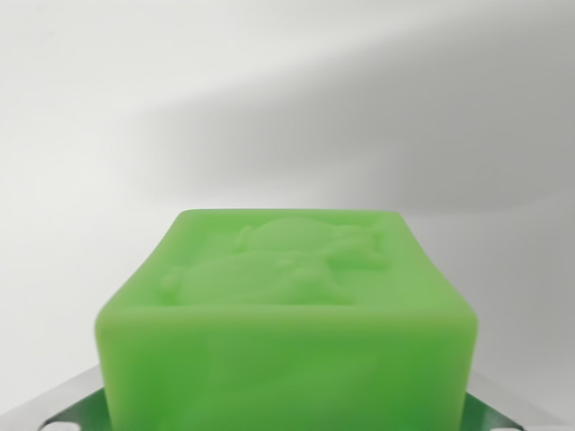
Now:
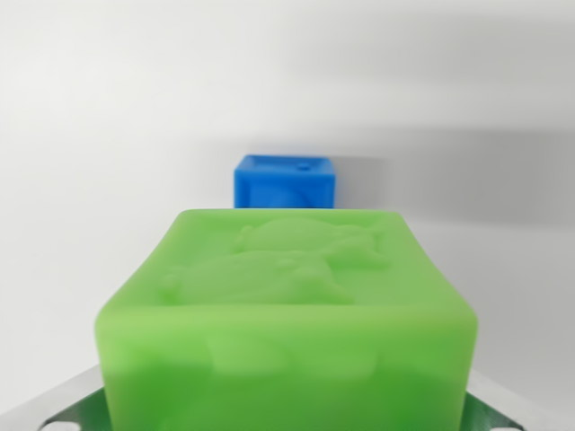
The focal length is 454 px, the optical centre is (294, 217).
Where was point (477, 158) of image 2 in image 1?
[479, 263]
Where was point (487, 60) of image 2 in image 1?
[451, 149]
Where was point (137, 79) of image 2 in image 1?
[47, 298]
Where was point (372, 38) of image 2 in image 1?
[299, 170]
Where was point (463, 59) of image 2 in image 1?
[420, 158]
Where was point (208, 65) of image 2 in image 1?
[120, 259]
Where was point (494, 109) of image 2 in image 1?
[480, 201]
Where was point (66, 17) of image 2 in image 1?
out of view
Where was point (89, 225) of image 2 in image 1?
out of view
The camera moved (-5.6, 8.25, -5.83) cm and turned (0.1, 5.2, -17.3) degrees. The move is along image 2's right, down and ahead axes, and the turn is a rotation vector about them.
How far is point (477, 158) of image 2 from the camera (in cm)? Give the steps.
In image 1: (479, 263)
Lens distortion: small
With the camera's turn undone = (479, 263) rotated by (-0.1, -5.2, 17.3) degrees = (412, 308)
Disparity in y = 308 - 158 = 150 px
Pixels from centre = 308 - 217 = 91 px
Depth = (focal length · move down - pixels from centre · move ahead) / disparity = (454 · 8.25 - 91 · (-5.83)) / 150 = (3745.5 - (-530.53)) / 150 = 4276.03 / 150 = 28.5 cm
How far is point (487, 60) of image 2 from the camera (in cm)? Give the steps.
In image 1: (451, 149)
Lens distortion: small
With the camera's turn undone = (451, 149) rotated by (-0.1, -5.2, 17.3) degrees = (419, 194)
Disparity in y = 194 - 60 = 134 px
Pixels from centre = 194 - 217 = -23 px
Depth = (focal length · move down - pixels from centre · move ahead) / disparity = (454 · 8.25 - (-23) · (-5.83)) / 134 = (3745.5 - 134.09) / 134 = 3611.41 / 134 = 27.0 cm
